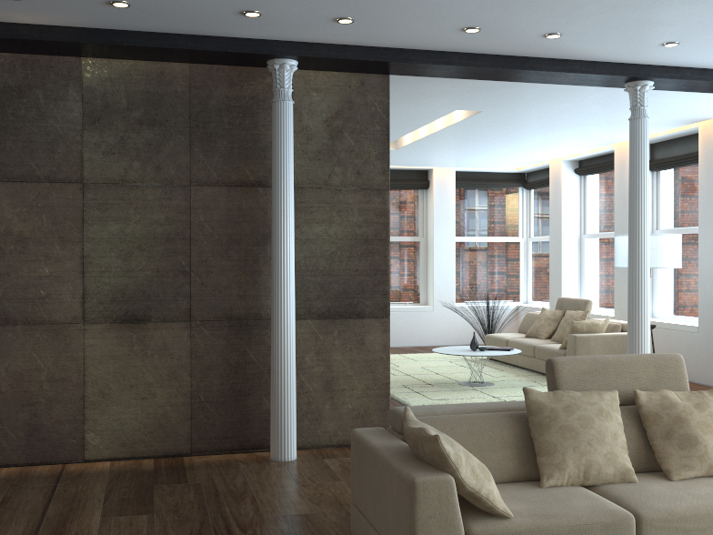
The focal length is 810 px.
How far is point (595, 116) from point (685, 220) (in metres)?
2.46

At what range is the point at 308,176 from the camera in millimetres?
6166

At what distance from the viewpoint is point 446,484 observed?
3201 millimetres

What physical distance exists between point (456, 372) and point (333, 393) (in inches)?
171

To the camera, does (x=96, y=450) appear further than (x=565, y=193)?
No

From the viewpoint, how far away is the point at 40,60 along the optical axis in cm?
568

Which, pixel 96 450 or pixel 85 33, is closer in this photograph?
pixel 85 33

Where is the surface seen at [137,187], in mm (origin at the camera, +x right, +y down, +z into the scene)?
(-1590, -578, 5850)

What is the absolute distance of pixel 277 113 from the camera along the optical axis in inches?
229

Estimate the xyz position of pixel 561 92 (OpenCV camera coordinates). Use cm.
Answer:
(189, -162, 746)

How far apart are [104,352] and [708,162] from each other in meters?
7.02

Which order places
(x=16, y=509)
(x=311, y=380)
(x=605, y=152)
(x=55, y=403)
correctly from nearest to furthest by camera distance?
(x=16, y=509) → (x=55, y=403) → (x=311, y=380) → (x=605, y=152)

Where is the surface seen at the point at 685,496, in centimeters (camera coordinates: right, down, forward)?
(147, 102, 362)

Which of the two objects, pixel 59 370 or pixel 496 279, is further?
pixel 496 279

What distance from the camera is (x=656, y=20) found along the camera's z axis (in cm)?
523

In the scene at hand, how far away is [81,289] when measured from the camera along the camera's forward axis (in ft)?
18.9

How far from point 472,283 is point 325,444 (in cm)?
832

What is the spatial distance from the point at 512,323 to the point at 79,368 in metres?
9.47

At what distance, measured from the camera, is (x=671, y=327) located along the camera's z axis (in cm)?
991

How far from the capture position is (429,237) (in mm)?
13786

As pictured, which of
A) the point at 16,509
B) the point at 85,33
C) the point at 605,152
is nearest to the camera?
the point at 16,509

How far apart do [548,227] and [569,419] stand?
33.4 ft

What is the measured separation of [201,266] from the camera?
5968 millimetres
